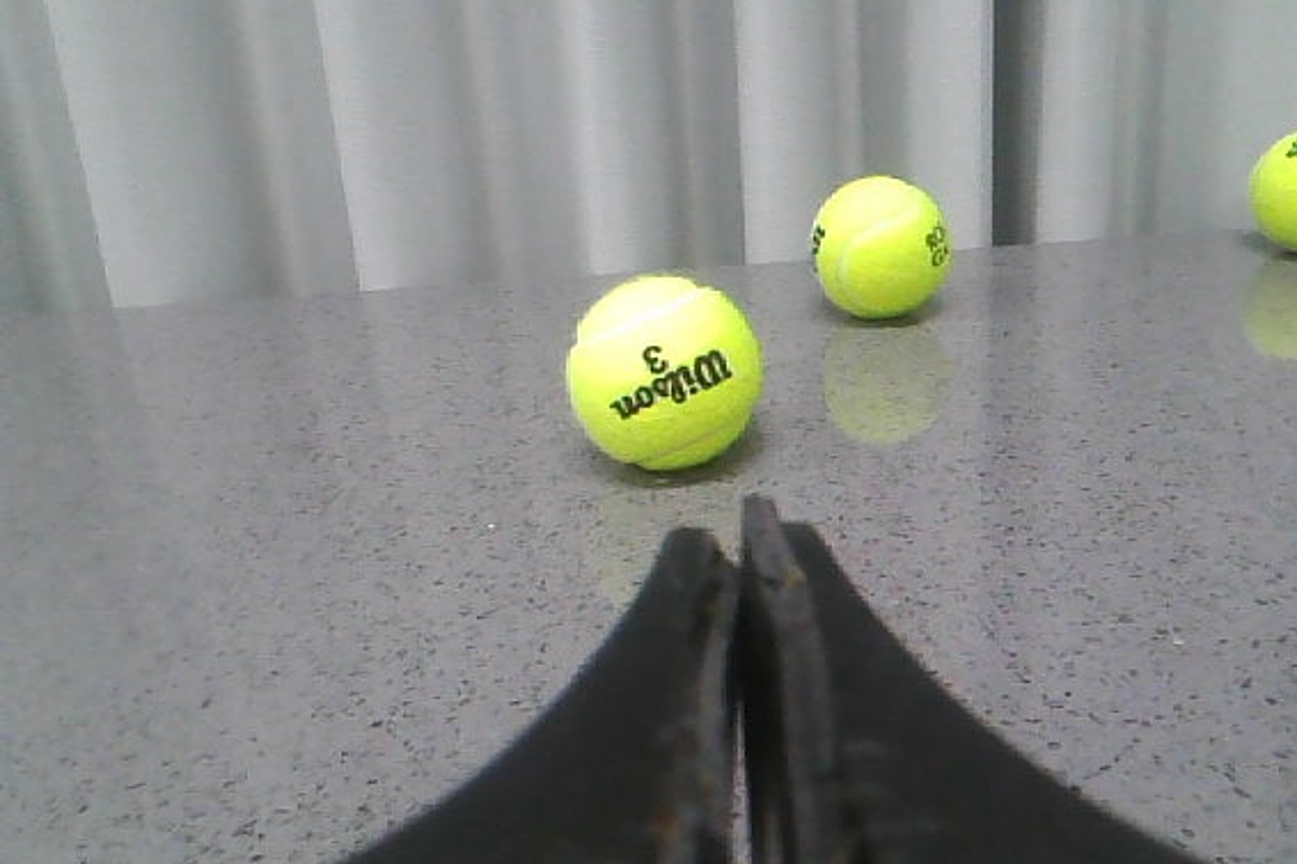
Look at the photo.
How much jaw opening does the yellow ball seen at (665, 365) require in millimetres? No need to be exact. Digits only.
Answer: 63
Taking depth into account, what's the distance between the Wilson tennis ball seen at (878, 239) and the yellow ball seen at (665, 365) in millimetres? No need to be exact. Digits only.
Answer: 184
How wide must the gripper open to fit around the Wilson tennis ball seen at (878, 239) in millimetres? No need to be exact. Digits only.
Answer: 65
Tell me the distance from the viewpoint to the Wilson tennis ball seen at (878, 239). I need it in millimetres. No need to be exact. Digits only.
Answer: 520
